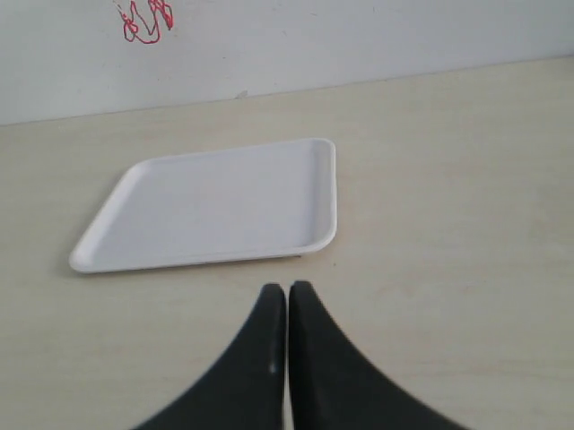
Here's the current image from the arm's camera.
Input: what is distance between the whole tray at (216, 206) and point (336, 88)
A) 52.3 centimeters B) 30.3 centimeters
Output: B
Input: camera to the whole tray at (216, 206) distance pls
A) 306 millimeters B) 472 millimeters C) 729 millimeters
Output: B
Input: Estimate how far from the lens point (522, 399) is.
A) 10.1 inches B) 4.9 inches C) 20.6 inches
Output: A
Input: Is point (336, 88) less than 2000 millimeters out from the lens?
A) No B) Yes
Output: B
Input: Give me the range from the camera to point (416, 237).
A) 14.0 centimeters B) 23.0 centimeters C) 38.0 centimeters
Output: C
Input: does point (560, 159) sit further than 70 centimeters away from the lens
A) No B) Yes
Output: A
